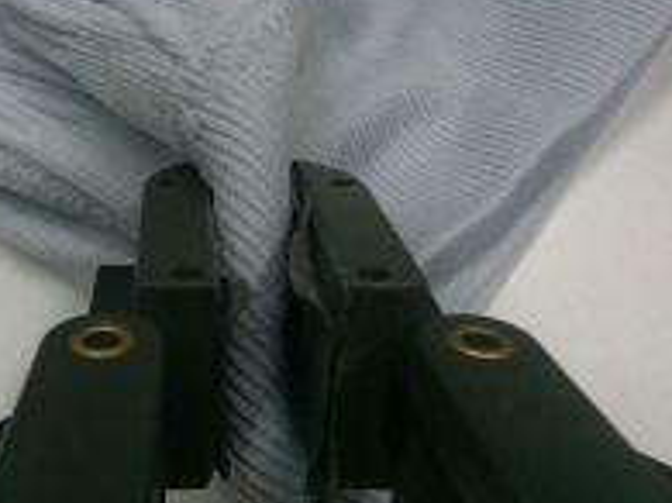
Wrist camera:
What's the z-distance of the surface at (336, 487) from the camera, in centimeters? Say it as you would aloud.
Answer: nine centimetres
Of the surface at (387, 56) and the surface at (136, 74), which sits deeper in the scene?
Answer: the surface at (387, 56)
From the camera's viewpoint, is the surface at (98, 404) closer in than the surface at (118, 170)? Yes or no?
Answer: yes
